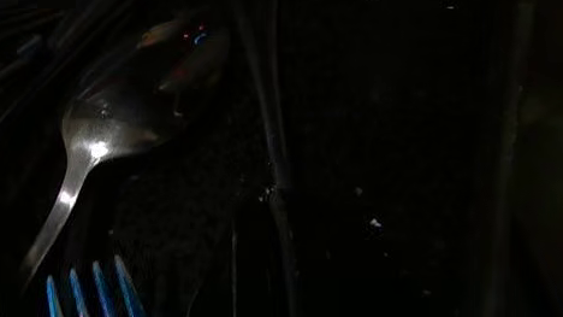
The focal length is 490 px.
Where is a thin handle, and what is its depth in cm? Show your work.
Location: (81, 162)
Opposite edges: (18, 286), (85, 151)
Span in pixels = √((85 - 18)² + (286 - 151)²) = 151 px
Real span ≈ 3.3 cm
Distance from the camera = focal length · real span / span in pixels = 490 · 3.3 / 151 = 10.7 cm
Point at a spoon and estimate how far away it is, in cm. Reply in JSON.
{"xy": [142, 92], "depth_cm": 12.4}
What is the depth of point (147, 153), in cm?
11.8
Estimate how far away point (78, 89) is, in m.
0.139
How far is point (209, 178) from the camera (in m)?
0.116
